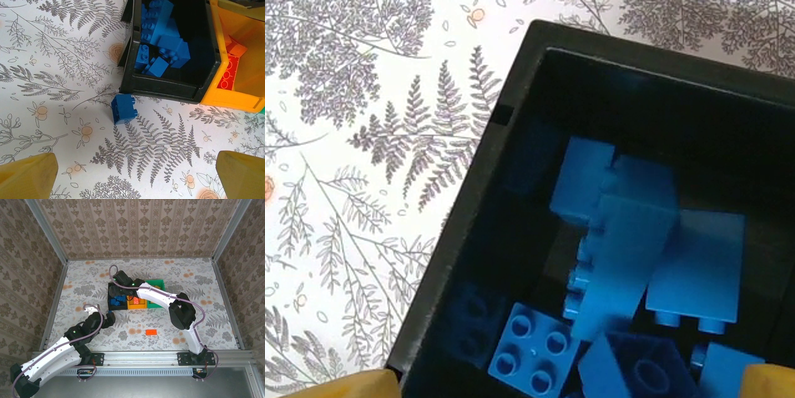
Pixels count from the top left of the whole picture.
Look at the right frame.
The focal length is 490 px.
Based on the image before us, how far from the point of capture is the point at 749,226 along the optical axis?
0.639 ft

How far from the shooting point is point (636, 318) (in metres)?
0.200

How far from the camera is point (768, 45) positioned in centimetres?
21.1

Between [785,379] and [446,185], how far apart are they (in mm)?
196

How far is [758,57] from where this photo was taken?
21.2cm

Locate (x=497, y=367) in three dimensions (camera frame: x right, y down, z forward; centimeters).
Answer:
(-1.3, 6.8, 19.6)

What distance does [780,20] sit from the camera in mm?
212

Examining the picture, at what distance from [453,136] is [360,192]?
0.060 meters

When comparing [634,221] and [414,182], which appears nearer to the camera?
[634,221]

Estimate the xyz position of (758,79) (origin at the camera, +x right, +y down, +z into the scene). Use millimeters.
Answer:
(65, -34, 133)

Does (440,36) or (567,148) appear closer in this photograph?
(567,148)

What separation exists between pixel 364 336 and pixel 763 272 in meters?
0.190

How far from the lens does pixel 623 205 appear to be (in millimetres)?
155

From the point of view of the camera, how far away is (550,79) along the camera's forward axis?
0.547 ft

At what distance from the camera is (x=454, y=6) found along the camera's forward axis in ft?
0.901

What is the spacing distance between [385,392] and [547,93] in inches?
4.40

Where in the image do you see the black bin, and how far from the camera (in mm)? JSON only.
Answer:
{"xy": [710, 80], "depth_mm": 138}

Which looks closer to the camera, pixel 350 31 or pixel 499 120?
pixel 499 120
